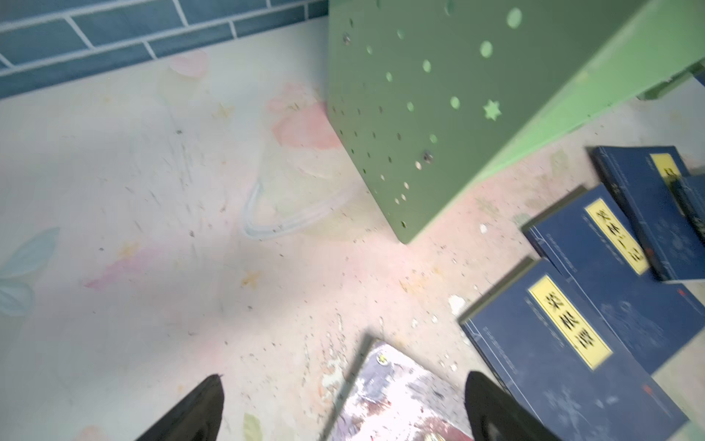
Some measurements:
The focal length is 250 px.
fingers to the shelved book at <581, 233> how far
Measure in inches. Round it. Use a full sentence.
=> Distance from the claw tips to the shelved book at <581, 233> is estimated at 15 inches.
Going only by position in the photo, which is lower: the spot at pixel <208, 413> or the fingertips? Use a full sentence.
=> The spot at pixel <208, 413> is lower in the photo.
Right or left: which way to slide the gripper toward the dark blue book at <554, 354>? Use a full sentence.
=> In this image, the dark blue book at <554, 354> sits on the gripper's right.
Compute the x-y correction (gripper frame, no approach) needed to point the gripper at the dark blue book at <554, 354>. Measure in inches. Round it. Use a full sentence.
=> Aligning the claw with the dark blue book at <554, 354> in the gripper's own frame takes 9 inches right and 5 inches down.
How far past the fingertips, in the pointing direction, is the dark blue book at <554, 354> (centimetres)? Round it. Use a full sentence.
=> To be level with the dark blue book at <554, 354>, the gripper must still advance 12 centimetres.
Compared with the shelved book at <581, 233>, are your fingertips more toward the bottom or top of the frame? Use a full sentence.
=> The fingertips are nearer the bottom of the frame than the shelved book at <581, 233>.
